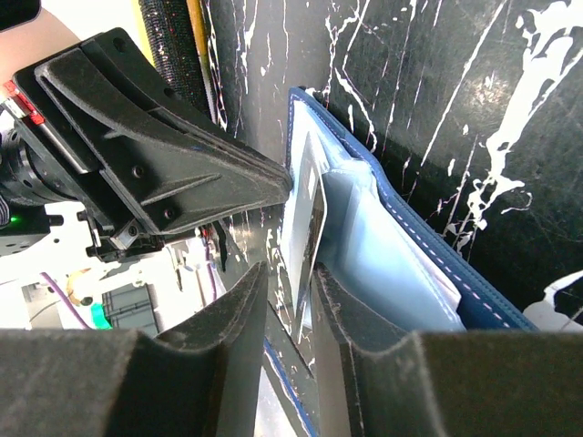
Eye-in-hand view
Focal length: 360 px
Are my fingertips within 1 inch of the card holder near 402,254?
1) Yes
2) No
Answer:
2) No
